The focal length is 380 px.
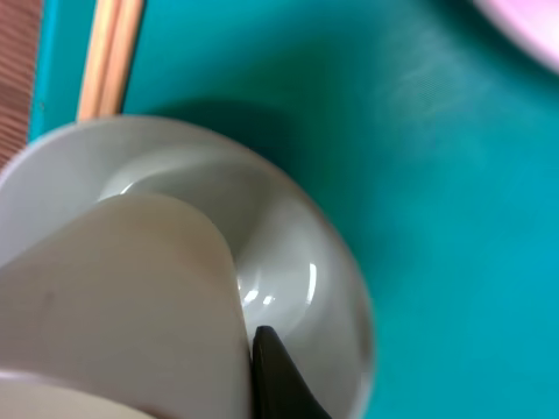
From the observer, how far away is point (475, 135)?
0.126 meters

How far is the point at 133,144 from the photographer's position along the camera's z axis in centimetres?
13.2

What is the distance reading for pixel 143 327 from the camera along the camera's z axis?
0.062 meters

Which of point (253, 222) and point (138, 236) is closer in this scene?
point (138, 236)

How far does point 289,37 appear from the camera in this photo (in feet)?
0.407

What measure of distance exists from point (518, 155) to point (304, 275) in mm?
80

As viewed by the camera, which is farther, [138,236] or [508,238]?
[508,238]

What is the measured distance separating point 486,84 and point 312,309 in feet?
0.314

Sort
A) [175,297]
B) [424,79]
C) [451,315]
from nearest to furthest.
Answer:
[175,297], [424,79], [451,315]

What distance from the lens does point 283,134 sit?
0.134 meters

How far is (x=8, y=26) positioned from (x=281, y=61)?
0.110 m

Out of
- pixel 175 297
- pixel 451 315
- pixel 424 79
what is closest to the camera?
pixel 175 297

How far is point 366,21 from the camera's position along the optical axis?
120 millimetres

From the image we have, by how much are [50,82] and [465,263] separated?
0.161m

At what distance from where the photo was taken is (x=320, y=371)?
154 millimetres

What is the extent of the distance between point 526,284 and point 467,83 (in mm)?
73

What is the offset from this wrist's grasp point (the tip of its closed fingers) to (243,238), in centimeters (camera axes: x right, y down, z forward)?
(-0.5, -2.4, 4.7)

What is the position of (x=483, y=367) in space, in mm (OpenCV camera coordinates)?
(77, 60, 150)

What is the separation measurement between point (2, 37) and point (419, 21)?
0.506 ft

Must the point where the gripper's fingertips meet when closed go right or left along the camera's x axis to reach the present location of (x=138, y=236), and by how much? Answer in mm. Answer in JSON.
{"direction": "left", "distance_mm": 26}

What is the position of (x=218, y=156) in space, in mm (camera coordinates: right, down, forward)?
(-22, -19, 133)

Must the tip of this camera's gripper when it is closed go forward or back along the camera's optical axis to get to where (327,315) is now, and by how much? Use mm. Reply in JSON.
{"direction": "forward", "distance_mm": 53}

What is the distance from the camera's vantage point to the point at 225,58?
12.9 centimetres

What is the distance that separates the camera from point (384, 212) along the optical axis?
137mm

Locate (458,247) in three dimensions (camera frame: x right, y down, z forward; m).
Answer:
(0.062, 0.013, 0.138)

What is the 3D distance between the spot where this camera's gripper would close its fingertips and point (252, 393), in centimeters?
2.4
